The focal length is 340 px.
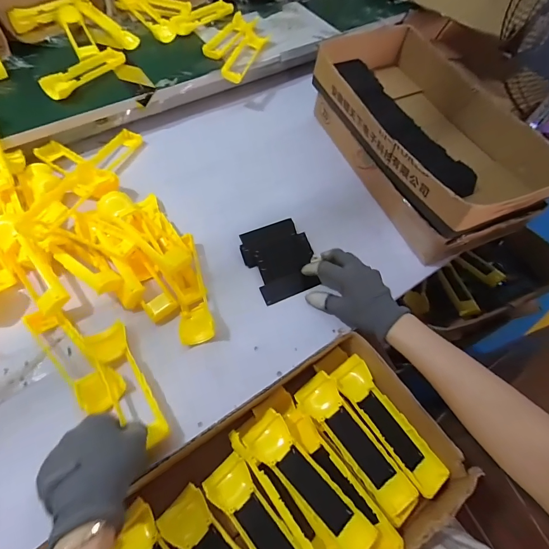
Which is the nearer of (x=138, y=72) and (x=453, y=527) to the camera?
(x=453, y=527)

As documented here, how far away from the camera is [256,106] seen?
72.4 cm

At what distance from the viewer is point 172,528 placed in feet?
1.301

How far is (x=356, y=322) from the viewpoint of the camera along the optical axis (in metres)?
0.470

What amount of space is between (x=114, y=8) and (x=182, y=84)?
287 millimetres

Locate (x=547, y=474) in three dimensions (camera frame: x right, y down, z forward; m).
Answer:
(0.259, 0.188, 0.356)

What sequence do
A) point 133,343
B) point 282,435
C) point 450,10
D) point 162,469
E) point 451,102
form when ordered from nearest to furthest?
point 162,469, point 282,435, point 133,343, point 451,102, point 450,10

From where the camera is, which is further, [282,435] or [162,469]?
[282,435]

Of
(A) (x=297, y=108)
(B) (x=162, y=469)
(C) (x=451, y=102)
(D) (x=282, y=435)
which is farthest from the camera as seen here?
(A) (x=297, y=108)

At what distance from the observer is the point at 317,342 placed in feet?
1.607

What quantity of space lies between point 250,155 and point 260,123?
0.074 metres

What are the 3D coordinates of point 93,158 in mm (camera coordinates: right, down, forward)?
(-315, -203, 563)

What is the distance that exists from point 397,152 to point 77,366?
0.534 m

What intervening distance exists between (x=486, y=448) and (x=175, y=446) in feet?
1.125

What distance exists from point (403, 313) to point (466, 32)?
87.1 cm

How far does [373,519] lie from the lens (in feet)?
1.281

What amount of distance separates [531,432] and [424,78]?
622 mm

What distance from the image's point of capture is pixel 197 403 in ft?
1.454

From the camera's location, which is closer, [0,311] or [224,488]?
[224,488]

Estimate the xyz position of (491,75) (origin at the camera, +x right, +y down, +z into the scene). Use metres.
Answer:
(0.563, -0.522, 0.863)

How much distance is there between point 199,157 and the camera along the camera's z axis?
2.341 feet

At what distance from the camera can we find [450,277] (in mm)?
781

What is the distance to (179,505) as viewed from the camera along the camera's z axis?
41.0 centimetres
